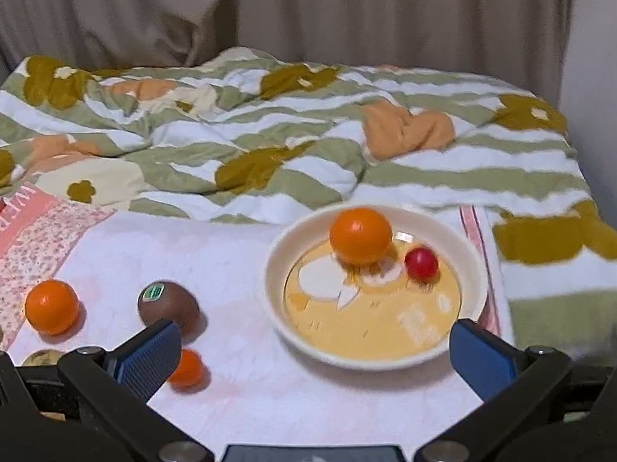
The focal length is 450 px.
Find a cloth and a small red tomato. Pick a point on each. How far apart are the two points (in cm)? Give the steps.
Cloth: pixel (246, 389), depth ≈ 33.5 cm
Small red tomato: pixel (421, 263), depth ≈ 39.7 cm
Difference across the image ≈ 17.8 cm
Depth difference = 39.7 - 33.5 = 6.2 cm
Total distance = sqrt(difference across the image^2 + depth difference^2) = sqrt(17.8^2 + 6.2^2) = 18.8 cm
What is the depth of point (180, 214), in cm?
82.5
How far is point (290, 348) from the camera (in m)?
0.364
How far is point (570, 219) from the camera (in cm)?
58.8
